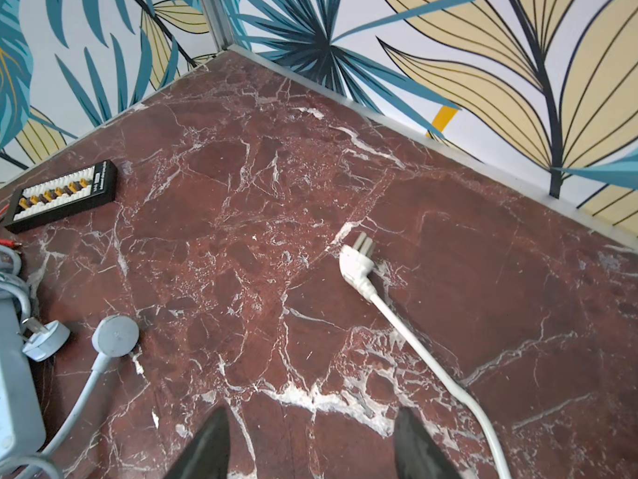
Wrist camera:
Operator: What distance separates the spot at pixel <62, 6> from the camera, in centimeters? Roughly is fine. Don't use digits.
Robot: Forty-nine centimetres
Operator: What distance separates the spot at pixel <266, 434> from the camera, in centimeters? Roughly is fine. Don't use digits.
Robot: Twenty-five centimetres
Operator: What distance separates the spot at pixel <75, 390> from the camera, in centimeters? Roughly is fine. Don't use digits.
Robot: Twenty-nine centimetres
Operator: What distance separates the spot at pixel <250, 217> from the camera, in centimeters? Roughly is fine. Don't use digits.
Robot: Thirty-eight centimetres
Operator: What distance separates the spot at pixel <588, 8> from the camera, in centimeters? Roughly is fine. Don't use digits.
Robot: Twenty-six centimetres
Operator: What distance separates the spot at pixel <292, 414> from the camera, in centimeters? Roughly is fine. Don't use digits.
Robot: Twenty-six centimetres
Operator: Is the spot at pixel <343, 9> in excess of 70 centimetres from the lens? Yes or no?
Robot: No
